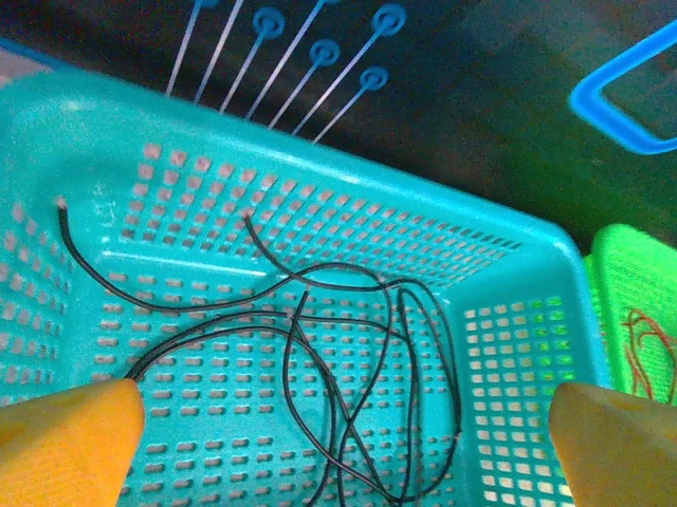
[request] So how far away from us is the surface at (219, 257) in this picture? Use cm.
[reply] 25.3 cm
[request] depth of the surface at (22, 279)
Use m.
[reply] 0.150 m
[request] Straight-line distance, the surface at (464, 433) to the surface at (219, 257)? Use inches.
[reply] 9.3 in
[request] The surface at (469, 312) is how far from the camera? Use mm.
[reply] 347 mm
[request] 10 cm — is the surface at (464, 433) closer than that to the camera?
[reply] no
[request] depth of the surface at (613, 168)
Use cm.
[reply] 35.1 cm
